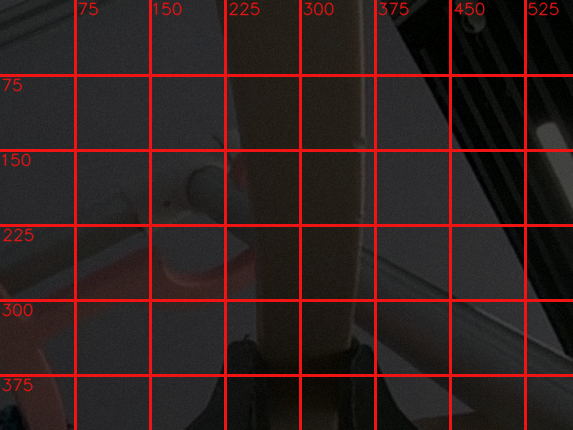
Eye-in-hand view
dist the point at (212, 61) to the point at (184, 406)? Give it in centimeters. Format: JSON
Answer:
{"result_cm": 42.5}
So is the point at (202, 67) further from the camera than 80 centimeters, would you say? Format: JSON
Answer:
{"result": true}
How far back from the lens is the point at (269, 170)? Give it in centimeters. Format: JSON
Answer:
{"result_cm": 10.5}
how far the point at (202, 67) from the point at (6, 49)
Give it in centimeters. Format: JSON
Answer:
{"result_cm": 22.8}
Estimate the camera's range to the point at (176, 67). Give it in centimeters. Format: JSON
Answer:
{"result_cm": 98.7}
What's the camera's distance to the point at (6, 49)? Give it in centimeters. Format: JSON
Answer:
{"result_cm": 93.3}
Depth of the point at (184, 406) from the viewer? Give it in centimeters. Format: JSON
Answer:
{"result_cm": 91.3}
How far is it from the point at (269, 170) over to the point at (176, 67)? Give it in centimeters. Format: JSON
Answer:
{"result_cm": 90.8}
